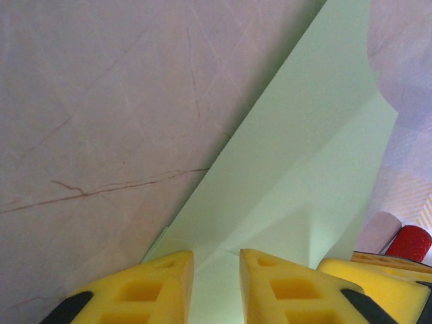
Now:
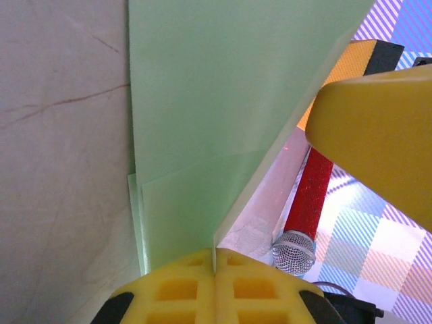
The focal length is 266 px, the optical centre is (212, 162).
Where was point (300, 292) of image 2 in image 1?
on the gripper
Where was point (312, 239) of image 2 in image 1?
out of view
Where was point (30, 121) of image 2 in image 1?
[174, 179]
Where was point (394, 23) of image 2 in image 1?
out of view
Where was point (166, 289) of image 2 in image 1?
on the gripper
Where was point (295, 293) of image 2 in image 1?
on the gripper
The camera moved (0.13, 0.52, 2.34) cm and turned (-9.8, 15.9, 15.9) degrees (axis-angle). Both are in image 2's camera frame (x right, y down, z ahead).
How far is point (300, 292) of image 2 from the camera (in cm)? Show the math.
Same point in image 1: it moves with the camera, so can't triangulate
Depth ≈ 6.2 cm
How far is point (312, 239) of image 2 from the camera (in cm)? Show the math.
Same point in image 1: out of view, so can't triangulate
Depth ≈ 32.5 cm
